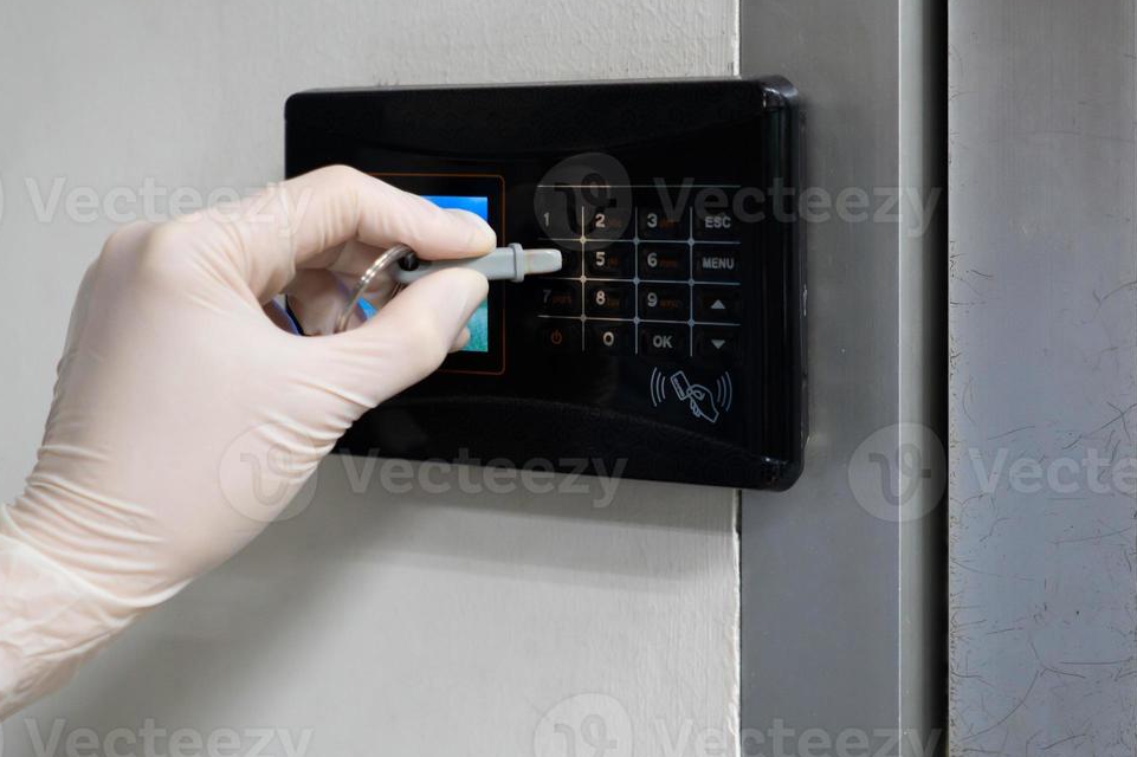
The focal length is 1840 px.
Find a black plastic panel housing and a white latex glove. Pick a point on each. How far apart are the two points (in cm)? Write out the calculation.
Black plastic panel housing: pixel (627, 280), depth: about 59.2 cm
White latex glove: pixel (166, 434), depth: about 60.4 cm
Offset in the image plane: about 15.9 cm
Depth offset = 60.4 - 59.2 = 1.2 cm
Distance = sqrt(offset in the image plane^2 + depth offset^2) = sqrt(15.9^2 + 1.2^2) = 15.9 cm
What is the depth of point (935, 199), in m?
0.59
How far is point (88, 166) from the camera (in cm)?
72.6
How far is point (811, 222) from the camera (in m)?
0.59
